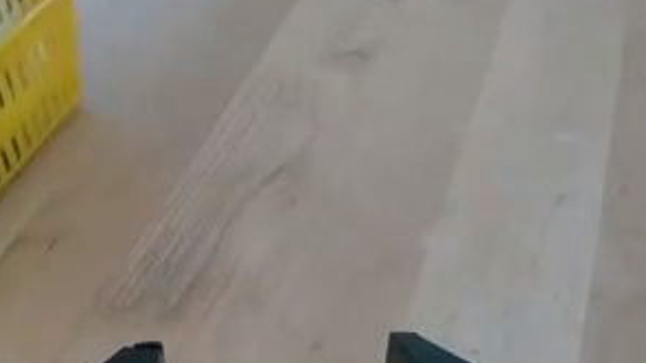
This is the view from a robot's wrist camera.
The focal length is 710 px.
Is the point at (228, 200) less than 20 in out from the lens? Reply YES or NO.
YES

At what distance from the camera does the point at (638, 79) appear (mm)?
Around 285 mm

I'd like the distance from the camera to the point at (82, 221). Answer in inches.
Around 10.1 in

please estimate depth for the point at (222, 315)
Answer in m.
Around 0.224 m

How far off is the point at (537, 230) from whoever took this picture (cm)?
Around 24.1 cm

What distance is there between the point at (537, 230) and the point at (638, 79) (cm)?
Around 8.3 cm

